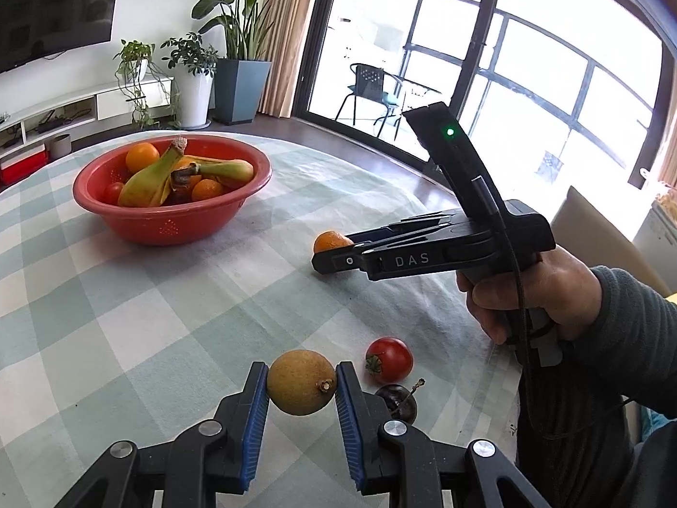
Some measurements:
Question: To get the red bowl at [176, 223] more centred, should the arm rotate the camera a bit right?
Answer: no

Question: Ranked by vertical place in the image, with rank 1 nearest the top edge, which of the small brown-yellow round fruit at [301, 382] or the mandarin at [330, 241] has the lower-numbered rank?
Answer: the mandarin

Question: Leaving out the nearer of the red tomato at [390, 359] and the small brown-yellow round fruit at [301, 382] to the camera, is the small brown-yellow round fruit at [301, 382] the one left?
Answer: no

